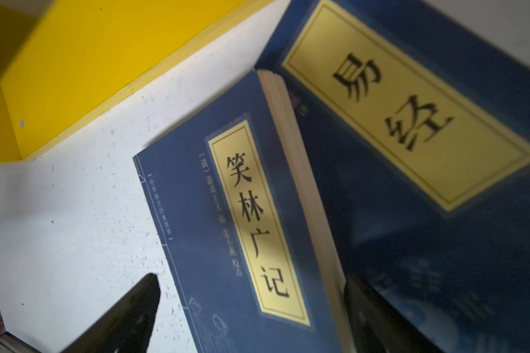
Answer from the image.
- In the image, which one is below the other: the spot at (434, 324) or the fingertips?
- In the image, the spot at (434, 324) is below the fingertips.
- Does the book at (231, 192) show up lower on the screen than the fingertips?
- No.
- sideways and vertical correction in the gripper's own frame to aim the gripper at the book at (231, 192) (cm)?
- Move the gripper 0.9 centimetres to the left and 2.6 centimetres up.
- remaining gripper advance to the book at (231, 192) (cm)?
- Looks like 3.1 centimetres.
